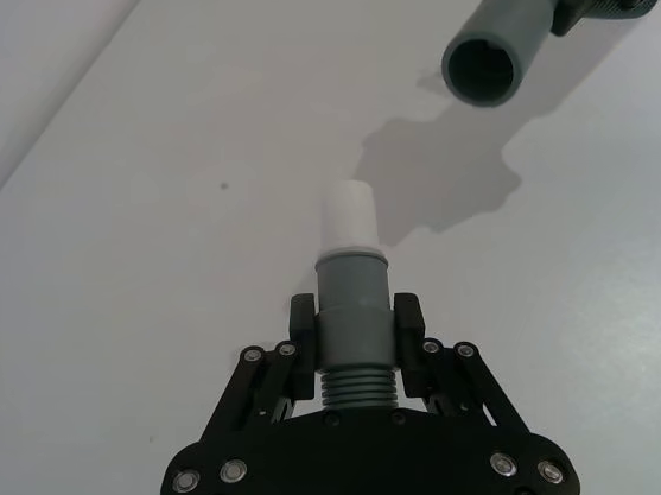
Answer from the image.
What distance is the surface at (7, 351) from the camera at?
1) 8.1in
2) 11.4in
Answer: 2)
Depth to the surface at (423, 221), please.
1) 11.2in
2) 2.7in
3) 6.9in
4) 4.3in
Answer: 1)
Is it the surface at (406, 99) or the surface at (655, 192) that's closer to the camera?
1) the surface at (406, 99)
2) the surface at (655, 192)
Answer: 2)
How far does the camera sit from the surface at (407, 463)?
1) 7.8in
2) 15.9in
3) 32.0in
4) 3.9in
Answer: 4)
I want to know how far the surface at (362, 351) is from the camera.
1) 12.6in
2) 5.8in
3) 27.5in
Answer: 2)
I'd like the distance from the camera to the surface at (318, 127).
1) 5.9in
2) 13.0in
3) 2.7in
Answer: 2)
How far off is the surface at (362, 351) from the surface at (7, 351)?
1) 19.7in
2) 38.5in
3) 10.1in
Answer: 3)
What's the length of the vector from the surface at (655, 192) to the surface at (406, 99)?
1) 9.3in
2) 19.0in
3) 6.5in
4) 13.3in
Answer: 3)
